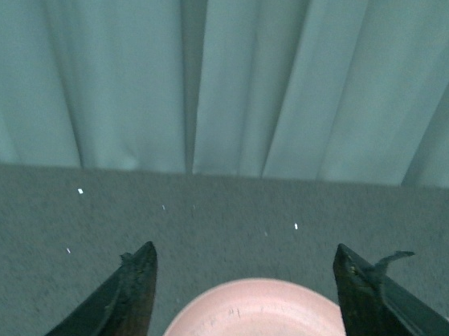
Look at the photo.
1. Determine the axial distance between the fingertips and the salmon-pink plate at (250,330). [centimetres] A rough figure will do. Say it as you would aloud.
Fourteen centimetres
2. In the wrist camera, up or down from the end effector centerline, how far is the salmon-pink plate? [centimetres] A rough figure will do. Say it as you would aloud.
Down: twenty-three centimetres
